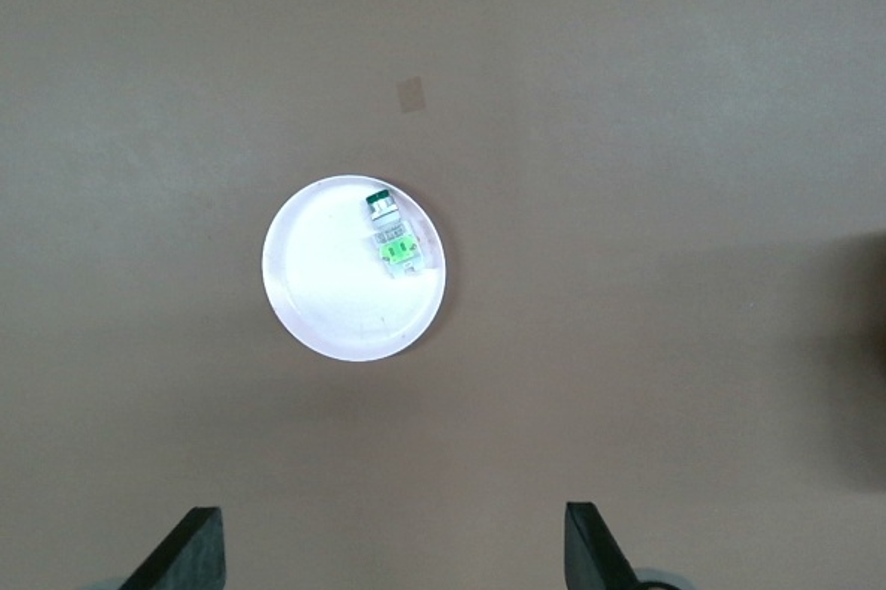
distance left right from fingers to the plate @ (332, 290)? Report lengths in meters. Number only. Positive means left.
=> +0.095
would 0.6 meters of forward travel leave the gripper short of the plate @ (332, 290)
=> No
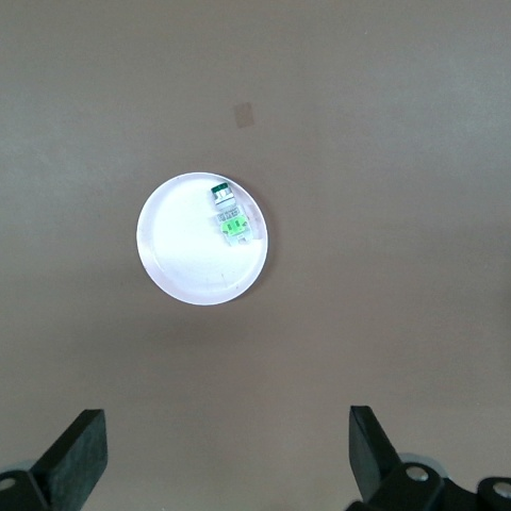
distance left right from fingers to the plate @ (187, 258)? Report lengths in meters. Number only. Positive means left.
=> +0.089
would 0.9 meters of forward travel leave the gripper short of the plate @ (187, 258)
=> No
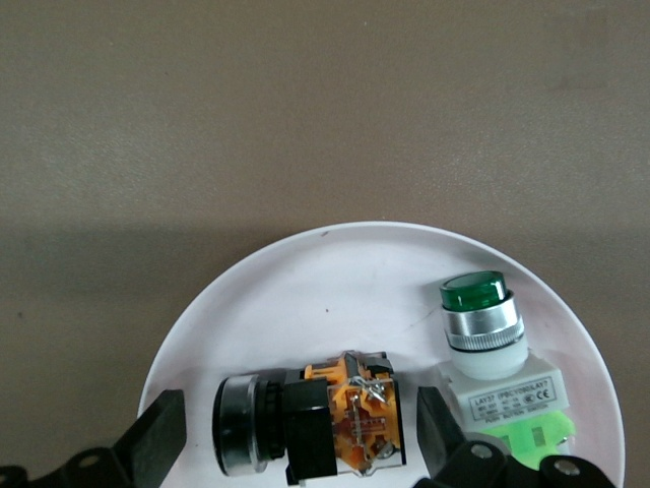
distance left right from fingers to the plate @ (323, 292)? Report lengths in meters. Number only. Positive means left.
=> -0.008
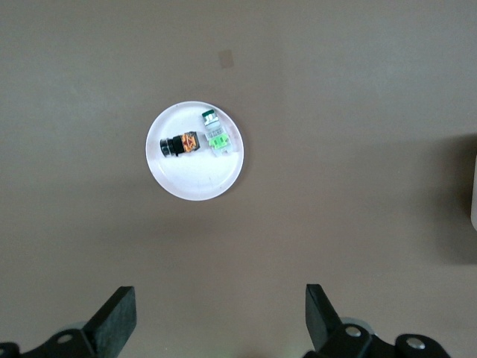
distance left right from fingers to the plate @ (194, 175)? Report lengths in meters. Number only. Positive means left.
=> +0.080
